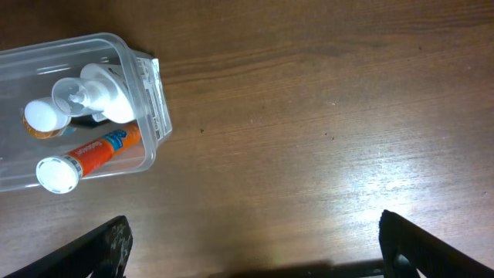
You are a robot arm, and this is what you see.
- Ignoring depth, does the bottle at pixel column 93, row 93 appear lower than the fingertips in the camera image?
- No.
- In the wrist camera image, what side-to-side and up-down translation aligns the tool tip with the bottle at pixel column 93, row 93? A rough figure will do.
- Go 13 cm left and 2 cm up.
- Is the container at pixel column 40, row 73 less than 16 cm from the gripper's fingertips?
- No.
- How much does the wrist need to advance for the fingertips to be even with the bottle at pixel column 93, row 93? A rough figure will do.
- 13 cm ahead.
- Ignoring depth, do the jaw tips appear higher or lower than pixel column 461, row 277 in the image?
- The jaw tips are higher in the image.
